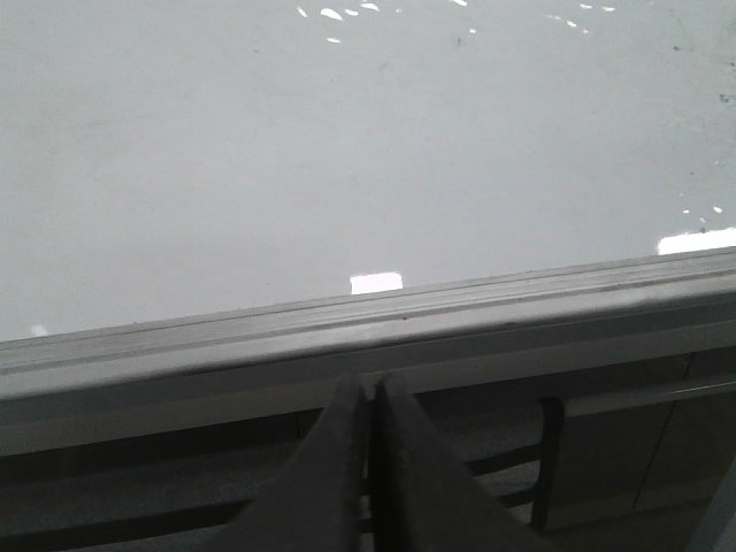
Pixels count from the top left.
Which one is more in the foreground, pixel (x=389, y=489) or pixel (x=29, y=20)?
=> pixel (x=389, y=489)
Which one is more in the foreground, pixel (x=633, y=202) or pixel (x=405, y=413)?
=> pixel (x=405, y=413)
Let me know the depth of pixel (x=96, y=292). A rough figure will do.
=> 20cm
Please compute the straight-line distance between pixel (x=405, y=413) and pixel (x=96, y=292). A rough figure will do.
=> 15cm
